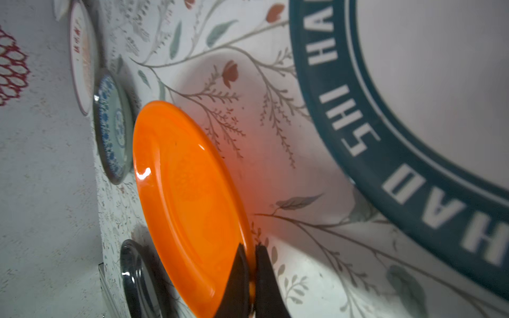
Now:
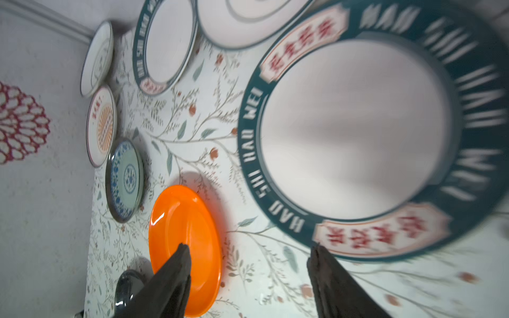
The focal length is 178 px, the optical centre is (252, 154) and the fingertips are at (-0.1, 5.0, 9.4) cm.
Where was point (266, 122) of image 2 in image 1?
out of view
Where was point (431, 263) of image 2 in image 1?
out of view
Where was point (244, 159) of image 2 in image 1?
[306, 59]
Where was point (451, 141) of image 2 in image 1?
out of view
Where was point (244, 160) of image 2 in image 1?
[308, 61]
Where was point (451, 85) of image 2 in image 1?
out of view
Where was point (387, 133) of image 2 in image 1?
out of view
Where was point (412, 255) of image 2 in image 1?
out of view
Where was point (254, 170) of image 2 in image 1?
[336, 86]
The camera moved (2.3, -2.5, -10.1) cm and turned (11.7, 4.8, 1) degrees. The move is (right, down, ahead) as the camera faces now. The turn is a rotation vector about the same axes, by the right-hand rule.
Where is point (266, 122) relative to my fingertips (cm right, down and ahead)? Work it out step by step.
In image 1: out of view, so can't triangulate
Estimated depth ≈ 18.2 cm
Right of the camera ≈ 1.4 cm
Down from the camera ≈ -3.1 cm
From the fingertips = (right, down, depth) - fingertips = (1.4, -3.1, 18.2) - (-0.1, 5.0, 9.4) = (1.5, -8.1, 8.8) cm
Between the fingers? no
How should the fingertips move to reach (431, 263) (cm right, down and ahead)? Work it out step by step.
In image 1: out of view, so can't triangulate
Estimated depth ≈ 11.5 cm
Right of the camera ≈ 11.6 cm
Down from the camera ≈ 6.6 cm
From the fingertips = (right, down, depth) - fingertips = (11.6, 6.6, 11.5) - (-0.1, 5.0, 9.4) = (11.7, 1.6, 2.1) cm
Between the fingers? no
